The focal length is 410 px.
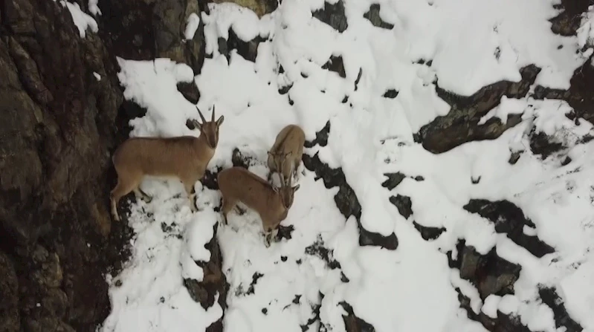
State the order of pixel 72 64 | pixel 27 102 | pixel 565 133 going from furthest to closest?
1. pixel 565 133
2. pixel 72 64
3. pixel 27 102

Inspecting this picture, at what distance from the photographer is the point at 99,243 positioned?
5953 millimetres

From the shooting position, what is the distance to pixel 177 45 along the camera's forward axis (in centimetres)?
693

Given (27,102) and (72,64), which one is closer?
(27,102)

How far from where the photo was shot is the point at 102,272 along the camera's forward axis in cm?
591

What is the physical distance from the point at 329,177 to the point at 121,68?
3906 mm

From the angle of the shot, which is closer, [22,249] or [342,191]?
[22,249]

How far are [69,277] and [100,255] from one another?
24.1 inches

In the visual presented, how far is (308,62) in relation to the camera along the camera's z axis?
299 inches

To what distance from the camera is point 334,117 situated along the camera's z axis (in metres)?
7.44

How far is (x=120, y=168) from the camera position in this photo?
19.7ft

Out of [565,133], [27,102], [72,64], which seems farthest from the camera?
[565,133]

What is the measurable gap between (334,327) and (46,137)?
4.94 meters

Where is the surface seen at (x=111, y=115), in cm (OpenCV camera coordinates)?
(-282, -77, 632)

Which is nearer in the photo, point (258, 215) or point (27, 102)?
point (27, 102)

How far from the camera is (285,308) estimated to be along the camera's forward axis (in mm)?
6766

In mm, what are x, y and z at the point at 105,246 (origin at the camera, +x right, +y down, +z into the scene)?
(-2795, 1170, 6031)

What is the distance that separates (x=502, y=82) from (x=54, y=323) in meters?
7.39

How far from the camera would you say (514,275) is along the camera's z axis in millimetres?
6129

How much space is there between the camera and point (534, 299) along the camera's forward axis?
5.90m

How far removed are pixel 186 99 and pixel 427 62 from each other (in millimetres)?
4287

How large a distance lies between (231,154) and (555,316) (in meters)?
5.39

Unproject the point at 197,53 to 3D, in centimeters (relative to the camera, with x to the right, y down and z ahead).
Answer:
(-172, -194, 715)
